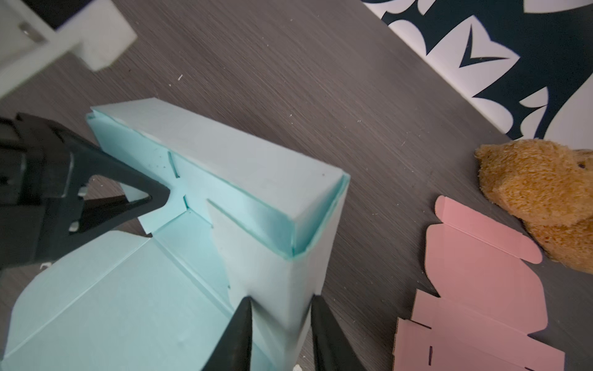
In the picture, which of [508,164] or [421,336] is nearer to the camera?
[421,336]

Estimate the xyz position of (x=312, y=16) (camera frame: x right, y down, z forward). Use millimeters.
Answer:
(53, -287, 372)

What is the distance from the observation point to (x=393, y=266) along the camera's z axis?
0.920 feet

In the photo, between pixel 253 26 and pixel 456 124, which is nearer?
pixel 253 26

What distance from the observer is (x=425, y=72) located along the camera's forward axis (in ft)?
1.294

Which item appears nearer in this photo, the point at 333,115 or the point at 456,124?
the point at 333,115

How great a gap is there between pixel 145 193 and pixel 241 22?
30.9cm

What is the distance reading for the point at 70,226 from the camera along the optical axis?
120 mm

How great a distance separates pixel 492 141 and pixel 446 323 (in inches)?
12.63

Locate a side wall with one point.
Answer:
[282,273]

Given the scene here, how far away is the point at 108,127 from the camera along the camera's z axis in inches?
4.74

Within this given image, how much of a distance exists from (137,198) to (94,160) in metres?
0.054

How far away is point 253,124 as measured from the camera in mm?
293

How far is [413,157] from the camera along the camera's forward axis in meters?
0.334

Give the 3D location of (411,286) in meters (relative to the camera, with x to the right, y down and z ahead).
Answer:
(0.172, 0.125, 0.278)

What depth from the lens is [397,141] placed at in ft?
1.105

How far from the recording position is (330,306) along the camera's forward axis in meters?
0.250

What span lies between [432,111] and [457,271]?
25.1 centimetres
